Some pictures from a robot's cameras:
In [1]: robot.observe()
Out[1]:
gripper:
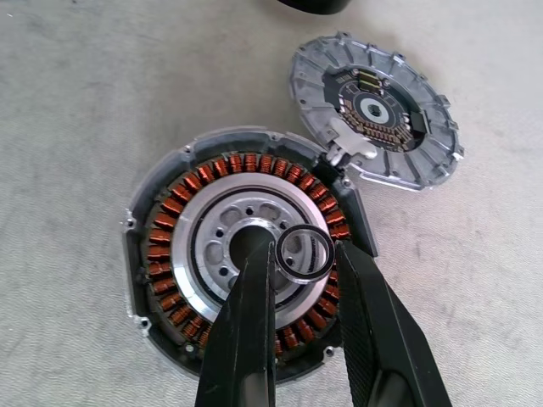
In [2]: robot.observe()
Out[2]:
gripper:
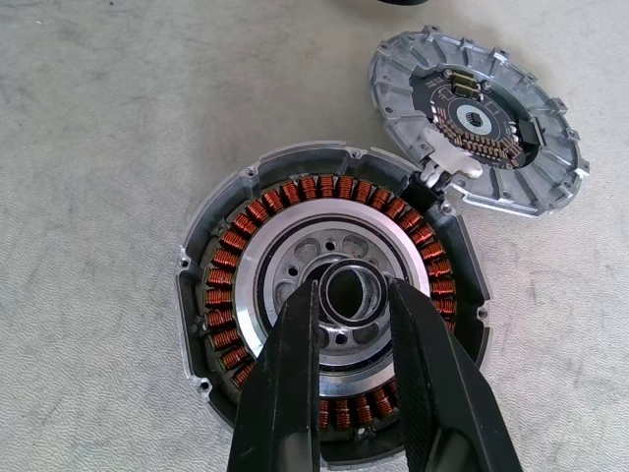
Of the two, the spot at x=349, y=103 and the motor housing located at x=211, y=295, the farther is the spot at x=349, y=103.
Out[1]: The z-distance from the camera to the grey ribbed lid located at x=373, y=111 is fifteen centimetres.
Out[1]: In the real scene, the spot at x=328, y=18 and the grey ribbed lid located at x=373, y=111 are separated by seven centimetres, point to point.
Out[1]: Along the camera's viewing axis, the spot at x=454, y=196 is seventeen centimetres out.
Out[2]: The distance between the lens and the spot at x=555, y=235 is fifteen centimetres.
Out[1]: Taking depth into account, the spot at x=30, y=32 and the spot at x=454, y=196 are twenty-two centimetres apart.
